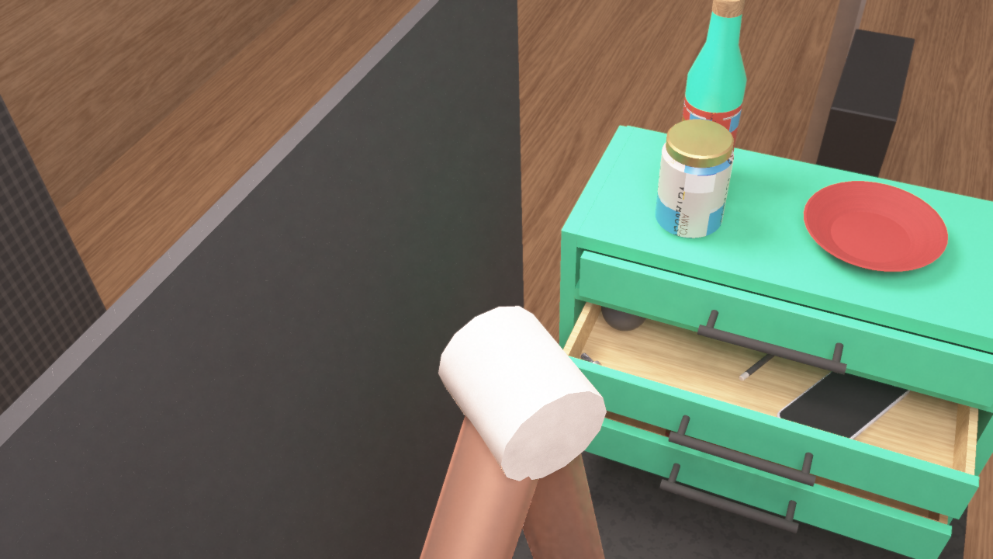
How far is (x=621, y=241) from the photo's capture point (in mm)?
969

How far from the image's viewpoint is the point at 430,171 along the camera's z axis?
1.134 meters

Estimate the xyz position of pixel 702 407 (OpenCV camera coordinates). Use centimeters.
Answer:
(21.4, 13.4, 94.1)

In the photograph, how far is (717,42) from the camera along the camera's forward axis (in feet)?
2.936

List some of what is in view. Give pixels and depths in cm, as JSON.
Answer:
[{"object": "phone", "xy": [843, 404], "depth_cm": 99.2}, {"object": "plate", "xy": [875, 226], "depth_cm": 96.5}]

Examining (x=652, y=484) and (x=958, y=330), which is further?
(x=652, y=484)

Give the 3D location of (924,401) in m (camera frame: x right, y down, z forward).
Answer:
(0.474, 0.135, 1.001)

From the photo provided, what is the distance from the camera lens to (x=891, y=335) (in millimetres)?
887

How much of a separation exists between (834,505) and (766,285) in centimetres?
24.8

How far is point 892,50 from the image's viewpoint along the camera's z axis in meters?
2.510

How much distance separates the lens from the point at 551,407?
55.6 centimetres

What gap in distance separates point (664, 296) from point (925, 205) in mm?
292

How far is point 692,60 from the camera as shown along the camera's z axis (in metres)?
3.627

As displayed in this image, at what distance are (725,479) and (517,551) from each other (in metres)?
0.268

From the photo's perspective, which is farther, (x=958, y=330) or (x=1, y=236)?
(x=1, y=236)

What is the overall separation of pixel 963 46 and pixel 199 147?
3017 millimetres

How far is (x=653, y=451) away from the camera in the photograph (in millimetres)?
1016
